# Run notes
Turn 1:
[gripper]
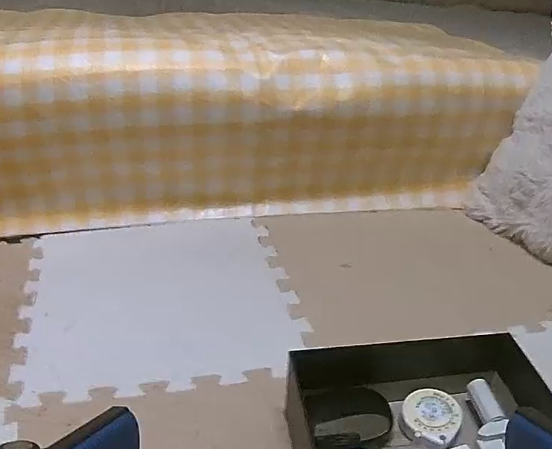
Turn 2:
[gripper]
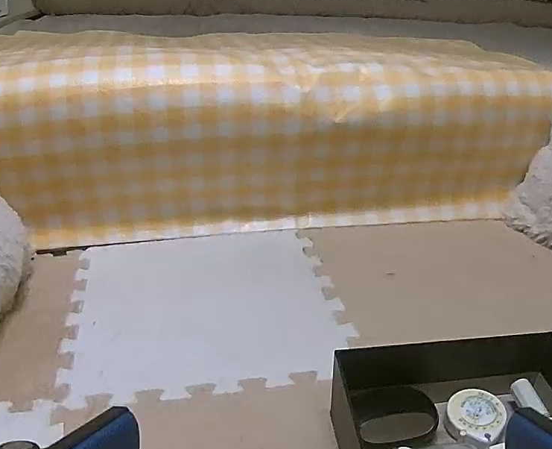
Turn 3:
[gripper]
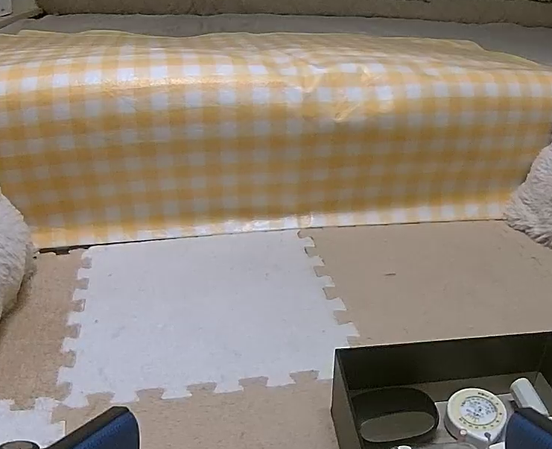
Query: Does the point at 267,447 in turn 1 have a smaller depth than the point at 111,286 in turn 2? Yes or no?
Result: Yes.
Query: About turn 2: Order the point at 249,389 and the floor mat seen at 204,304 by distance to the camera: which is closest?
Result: The point at 249,389.
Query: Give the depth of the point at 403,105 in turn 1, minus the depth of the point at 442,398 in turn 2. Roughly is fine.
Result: 10 in.
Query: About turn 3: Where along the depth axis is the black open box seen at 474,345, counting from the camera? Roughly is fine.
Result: ~17 in.
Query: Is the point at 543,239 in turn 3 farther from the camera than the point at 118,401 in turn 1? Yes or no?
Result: Yes.
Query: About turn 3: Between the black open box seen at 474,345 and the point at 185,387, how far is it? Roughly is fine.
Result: ~10 in.
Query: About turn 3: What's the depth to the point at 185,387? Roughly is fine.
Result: ~19 in.
